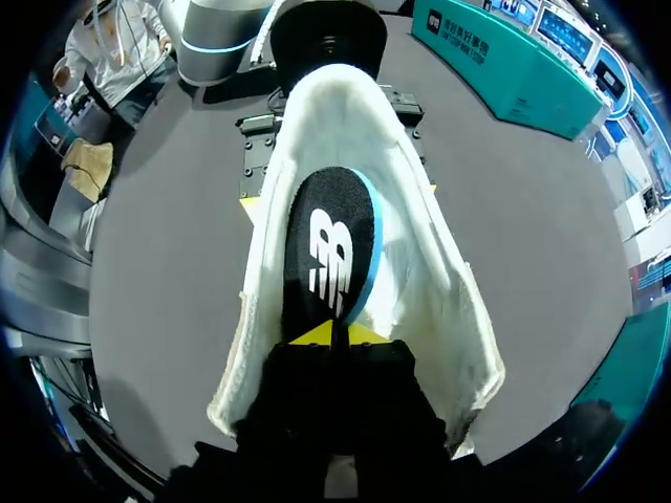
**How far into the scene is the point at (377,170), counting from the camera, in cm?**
10.4 cm

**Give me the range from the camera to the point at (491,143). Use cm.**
21.1 cm

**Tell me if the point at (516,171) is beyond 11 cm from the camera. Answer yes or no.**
yes

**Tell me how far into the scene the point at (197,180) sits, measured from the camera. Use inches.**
7.6 in

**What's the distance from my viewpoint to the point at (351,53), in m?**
0.094 m

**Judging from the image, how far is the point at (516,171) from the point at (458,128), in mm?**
89 mm

